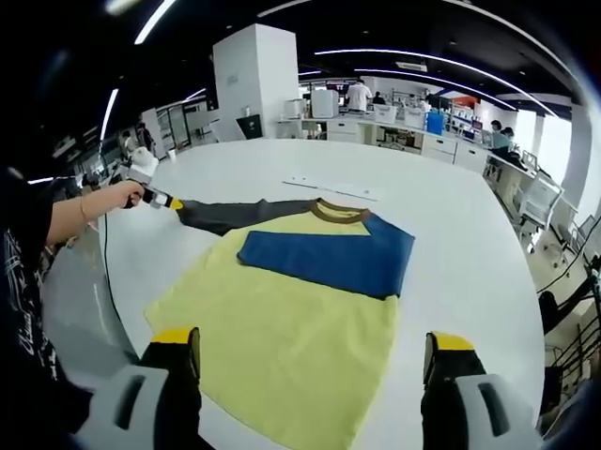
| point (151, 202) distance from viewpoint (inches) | 13.6 |
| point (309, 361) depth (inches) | 7.9 |
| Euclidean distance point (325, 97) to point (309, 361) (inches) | 100.7 |
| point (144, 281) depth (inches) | 11.8 |
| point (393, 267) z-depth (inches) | 11.5 |
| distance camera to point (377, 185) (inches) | 21.4 |
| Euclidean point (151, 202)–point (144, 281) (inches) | 7.1 |
